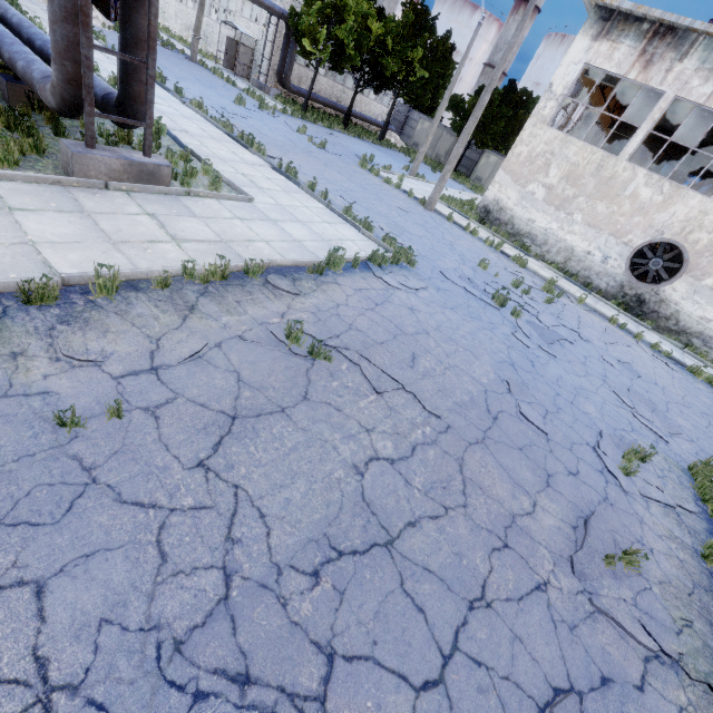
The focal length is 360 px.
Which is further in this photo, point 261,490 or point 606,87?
point 606,87

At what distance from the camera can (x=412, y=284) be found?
30.3ft

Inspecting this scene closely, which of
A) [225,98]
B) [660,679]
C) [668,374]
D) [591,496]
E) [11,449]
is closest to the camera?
[11,449]

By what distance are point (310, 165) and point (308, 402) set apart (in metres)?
14.0

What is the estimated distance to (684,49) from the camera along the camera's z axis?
47.2 ft

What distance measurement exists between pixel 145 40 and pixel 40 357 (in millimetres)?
6359

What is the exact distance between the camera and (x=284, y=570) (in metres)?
3.09

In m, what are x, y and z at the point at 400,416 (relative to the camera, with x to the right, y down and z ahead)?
(0.65, 0.88, 5.23)

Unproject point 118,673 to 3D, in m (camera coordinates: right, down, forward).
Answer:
(-1.52, 2.02, 2.28)

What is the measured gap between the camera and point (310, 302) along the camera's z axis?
670 centimetres

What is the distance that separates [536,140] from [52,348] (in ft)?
72.0

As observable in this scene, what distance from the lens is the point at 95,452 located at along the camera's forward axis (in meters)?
3.22

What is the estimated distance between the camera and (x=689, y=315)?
53.4 ft

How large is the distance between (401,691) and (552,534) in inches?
113

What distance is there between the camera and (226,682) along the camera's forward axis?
244cm

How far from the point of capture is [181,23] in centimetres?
3447

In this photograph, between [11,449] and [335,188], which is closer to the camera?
[11,449]

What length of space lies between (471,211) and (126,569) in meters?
23.6

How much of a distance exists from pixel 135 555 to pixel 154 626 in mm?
533

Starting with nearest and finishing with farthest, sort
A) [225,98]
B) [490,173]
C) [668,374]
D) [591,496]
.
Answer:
[591,496]
[668,374]
[225,98]
[490,173]

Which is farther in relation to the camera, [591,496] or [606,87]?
[606,87]

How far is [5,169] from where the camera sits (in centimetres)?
611

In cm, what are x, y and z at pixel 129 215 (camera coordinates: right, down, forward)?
(-417, -259, 655)
